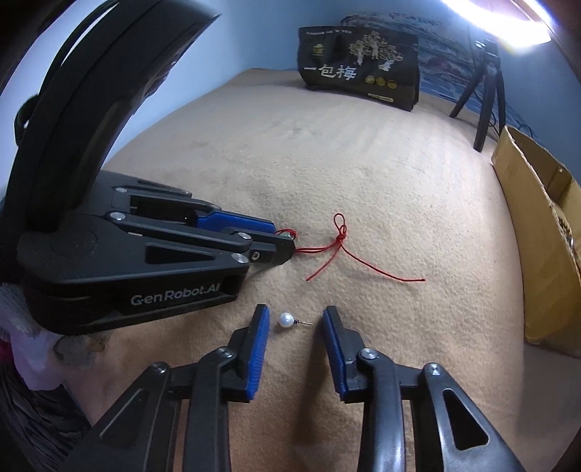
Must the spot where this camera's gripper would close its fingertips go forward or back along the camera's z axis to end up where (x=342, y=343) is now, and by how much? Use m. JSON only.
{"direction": "back", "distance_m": 0.045}

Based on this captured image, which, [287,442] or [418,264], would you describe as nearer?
[287,442]

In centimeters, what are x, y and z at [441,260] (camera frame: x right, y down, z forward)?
(10.3, 0.5, 12.9)

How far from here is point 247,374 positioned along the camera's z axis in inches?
2.65

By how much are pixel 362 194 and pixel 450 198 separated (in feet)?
0.28

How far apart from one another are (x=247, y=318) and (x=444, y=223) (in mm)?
160

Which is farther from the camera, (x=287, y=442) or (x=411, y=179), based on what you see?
(x=411, y=179)

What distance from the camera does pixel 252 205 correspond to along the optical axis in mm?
176

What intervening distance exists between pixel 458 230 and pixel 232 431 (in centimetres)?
20.6

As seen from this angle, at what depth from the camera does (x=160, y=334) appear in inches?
4.87

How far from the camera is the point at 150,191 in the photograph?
10.2 centimetres

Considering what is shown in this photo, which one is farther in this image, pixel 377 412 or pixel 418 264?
pixel 418 264

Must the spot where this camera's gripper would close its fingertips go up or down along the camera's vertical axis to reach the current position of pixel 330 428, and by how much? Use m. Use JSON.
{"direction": "down", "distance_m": 0.053}

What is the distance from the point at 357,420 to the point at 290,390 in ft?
0.13

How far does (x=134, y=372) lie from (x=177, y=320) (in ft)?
0.18

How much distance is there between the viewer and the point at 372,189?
172 millimetres

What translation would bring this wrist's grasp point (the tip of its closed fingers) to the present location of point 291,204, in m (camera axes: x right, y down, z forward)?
(-0.002, -0.073, 0.042)

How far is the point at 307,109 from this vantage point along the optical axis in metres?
0.29

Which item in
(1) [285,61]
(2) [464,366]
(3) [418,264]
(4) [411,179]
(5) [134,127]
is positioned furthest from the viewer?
(1) [285,61]

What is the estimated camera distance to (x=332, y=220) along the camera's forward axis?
0.16 meters

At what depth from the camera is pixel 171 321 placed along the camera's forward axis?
128 mm

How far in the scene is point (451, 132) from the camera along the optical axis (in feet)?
0.79

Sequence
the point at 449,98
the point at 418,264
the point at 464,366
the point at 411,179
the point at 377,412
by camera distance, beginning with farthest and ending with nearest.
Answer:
the point at 449,98
the point at 411,179
the point at 418,264
the point at 464,366
the point at 377,412

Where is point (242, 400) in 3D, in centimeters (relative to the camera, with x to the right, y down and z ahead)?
(-1.7, 5.0, 6.2)

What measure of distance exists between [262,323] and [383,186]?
14.7cm

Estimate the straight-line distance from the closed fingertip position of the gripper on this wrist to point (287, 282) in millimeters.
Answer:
20

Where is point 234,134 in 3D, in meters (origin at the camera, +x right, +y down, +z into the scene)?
(-0.077, -0.156, 0.259)
